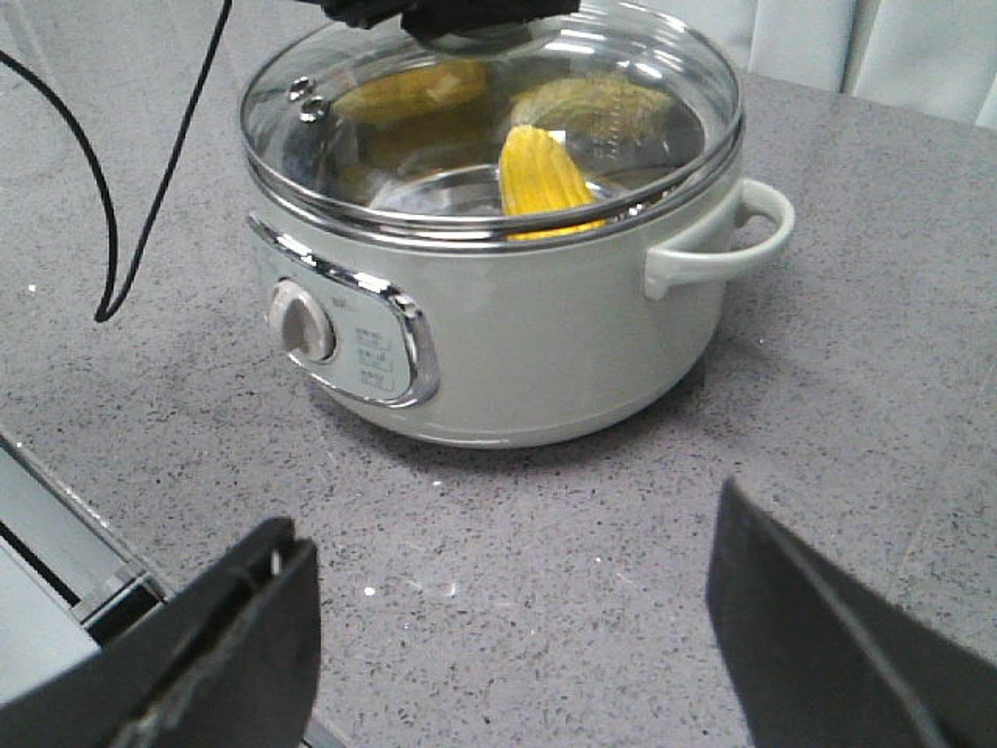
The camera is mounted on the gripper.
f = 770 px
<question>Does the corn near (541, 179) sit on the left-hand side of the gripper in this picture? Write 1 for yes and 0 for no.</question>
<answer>0</answer>
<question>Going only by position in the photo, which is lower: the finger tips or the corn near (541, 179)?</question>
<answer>The finger tips.</answer>
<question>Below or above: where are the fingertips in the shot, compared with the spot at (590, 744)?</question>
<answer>Above.</answer>
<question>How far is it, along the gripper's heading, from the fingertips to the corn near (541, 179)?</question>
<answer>31 centimeters.</answer>
